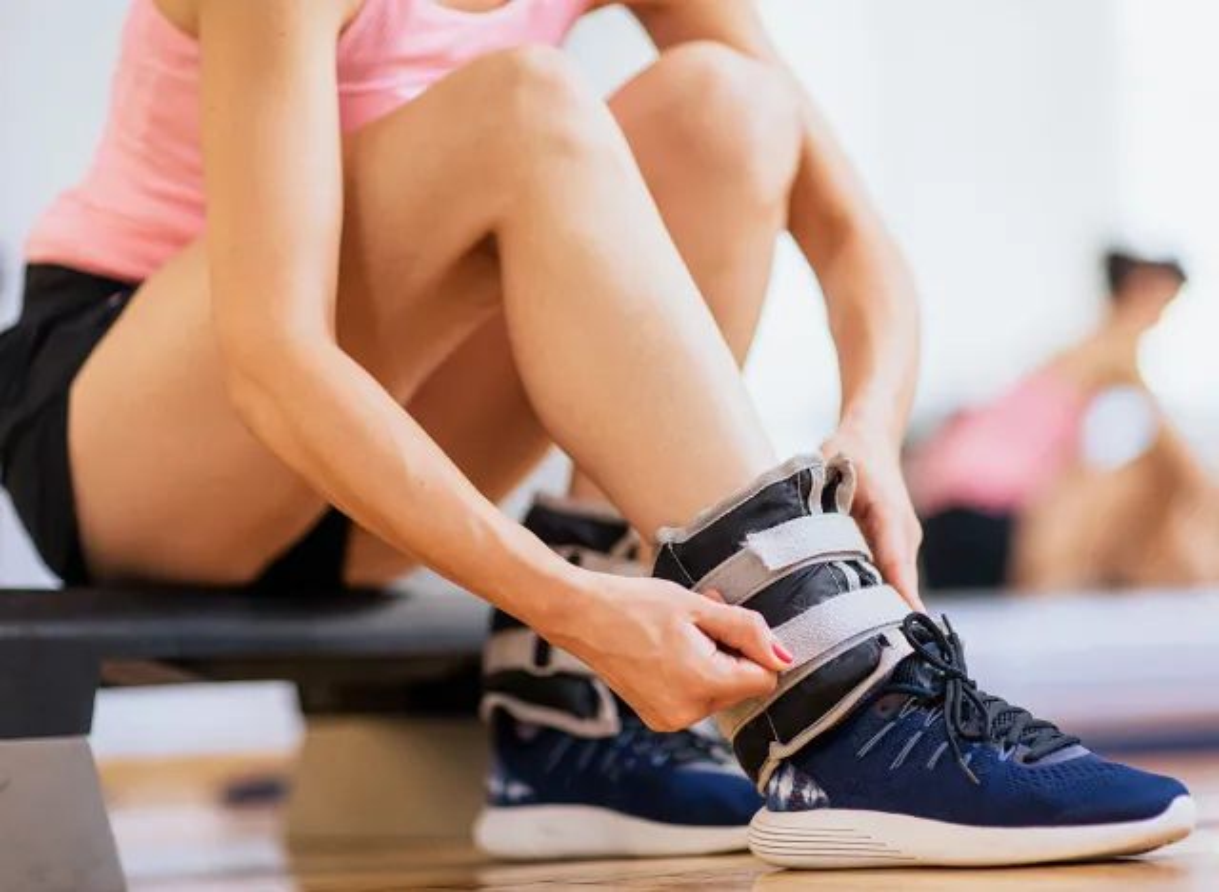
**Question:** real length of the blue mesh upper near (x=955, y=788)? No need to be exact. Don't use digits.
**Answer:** Twenty-three centimetres

